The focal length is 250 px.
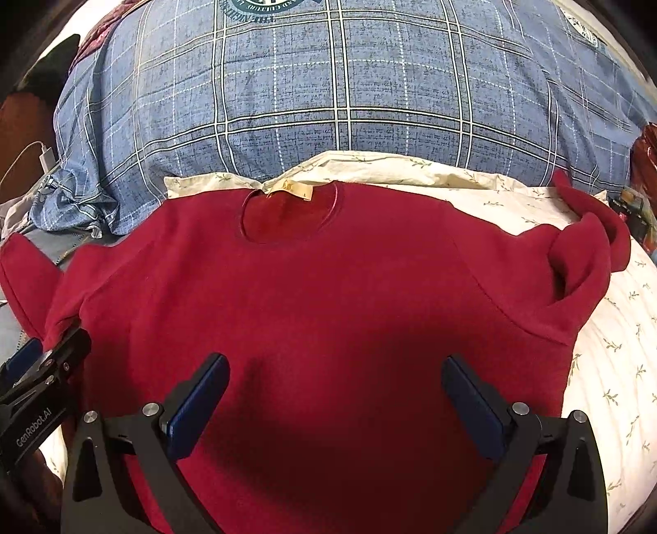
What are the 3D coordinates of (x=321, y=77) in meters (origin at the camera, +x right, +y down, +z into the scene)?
(-0.012, -0.248, 0.238)

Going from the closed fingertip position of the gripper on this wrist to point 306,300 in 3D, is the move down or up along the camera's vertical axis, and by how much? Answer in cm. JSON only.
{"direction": "up", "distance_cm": 2.3}

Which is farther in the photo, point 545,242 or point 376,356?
point 545,242

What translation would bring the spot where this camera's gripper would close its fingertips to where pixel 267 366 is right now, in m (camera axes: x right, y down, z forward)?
(-0.036, 0.011, 0.002)

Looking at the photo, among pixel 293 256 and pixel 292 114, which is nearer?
pixel 293 256

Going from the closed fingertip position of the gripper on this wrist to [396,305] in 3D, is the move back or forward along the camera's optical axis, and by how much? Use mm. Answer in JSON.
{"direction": "forward", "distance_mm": 22}

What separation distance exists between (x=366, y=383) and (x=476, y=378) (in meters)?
0.056

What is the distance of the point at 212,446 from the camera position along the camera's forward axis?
10.0cm

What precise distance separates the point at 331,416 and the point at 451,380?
0.193ft

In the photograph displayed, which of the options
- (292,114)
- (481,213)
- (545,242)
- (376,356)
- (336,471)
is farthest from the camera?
(292,114)

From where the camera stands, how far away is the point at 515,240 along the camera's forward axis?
17.6cm

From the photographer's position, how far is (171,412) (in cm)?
6.3

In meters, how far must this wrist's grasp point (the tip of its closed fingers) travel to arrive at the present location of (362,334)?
0.021

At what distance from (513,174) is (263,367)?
15.45 inches

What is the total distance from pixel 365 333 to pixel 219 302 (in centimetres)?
10.2

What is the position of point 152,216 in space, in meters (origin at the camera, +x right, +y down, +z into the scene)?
(-0.217, -0.077, 0.246)

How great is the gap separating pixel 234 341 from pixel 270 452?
2.78 inches

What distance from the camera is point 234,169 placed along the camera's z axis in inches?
11.76

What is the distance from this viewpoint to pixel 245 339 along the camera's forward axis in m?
0.145

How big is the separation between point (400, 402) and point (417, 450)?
2.7cm

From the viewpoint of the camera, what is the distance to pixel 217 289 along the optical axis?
0.571 ft

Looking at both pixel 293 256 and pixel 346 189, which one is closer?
pixel 293 256

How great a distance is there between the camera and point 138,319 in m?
0.154

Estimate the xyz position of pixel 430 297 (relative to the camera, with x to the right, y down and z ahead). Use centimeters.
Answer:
(6.3, 1.1, 15.2)

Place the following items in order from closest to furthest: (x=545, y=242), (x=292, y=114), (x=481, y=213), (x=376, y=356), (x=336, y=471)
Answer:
(x=336, y=471) → (x=376, y=356) → (x=545, y=242) → (x=481, y=213) → (x=292, y=114)

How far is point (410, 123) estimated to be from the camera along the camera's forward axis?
259 millimetres

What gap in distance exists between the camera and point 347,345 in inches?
5.40
